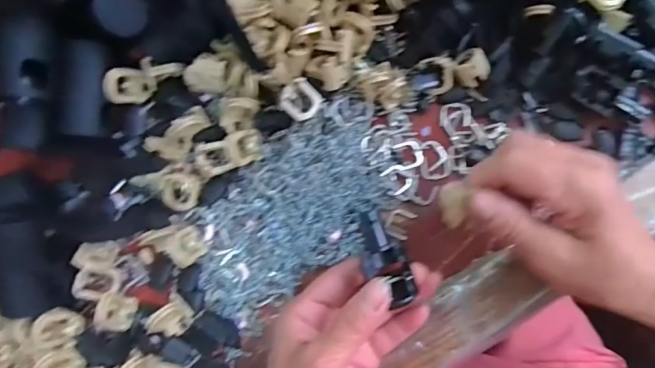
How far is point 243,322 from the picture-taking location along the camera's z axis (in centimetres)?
31.9

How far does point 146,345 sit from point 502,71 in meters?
0.299

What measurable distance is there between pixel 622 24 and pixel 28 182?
0.406 metres

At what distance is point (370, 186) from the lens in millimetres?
312

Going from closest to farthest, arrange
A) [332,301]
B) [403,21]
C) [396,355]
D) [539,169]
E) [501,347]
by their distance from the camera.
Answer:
[539,169], [332,301], [396,355], [403,21], [501,347]

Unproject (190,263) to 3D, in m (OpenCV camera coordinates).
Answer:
(-0.085, 0.052, 0.316)

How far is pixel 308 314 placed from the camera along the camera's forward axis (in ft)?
0.833

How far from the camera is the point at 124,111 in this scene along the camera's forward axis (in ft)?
1.138

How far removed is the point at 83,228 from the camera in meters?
0.344

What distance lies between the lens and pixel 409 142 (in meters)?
0.317

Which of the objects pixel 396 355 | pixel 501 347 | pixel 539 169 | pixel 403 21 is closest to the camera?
pixel 539 169

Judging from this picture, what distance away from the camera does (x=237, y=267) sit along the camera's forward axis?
0.318 meters

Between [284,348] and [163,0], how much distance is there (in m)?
0.224

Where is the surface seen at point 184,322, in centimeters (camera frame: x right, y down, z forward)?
(-9.1, 9.3, 32.4)

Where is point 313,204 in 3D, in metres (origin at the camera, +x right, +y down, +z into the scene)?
(-0.007, 0.014, 0.310)

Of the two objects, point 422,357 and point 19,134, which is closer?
point 422,357

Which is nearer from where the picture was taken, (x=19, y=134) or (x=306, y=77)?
(x=306, y=77)

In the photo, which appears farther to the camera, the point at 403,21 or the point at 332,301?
the point at 403,21

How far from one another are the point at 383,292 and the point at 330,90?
5.59 inches

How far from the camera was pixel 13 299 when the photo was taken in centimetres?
31.5

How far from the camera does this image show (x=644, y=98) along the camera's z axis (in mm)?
292

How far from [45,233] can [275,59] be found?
0.601 feet

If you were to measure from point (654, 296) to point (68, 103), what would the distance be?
36.3cm
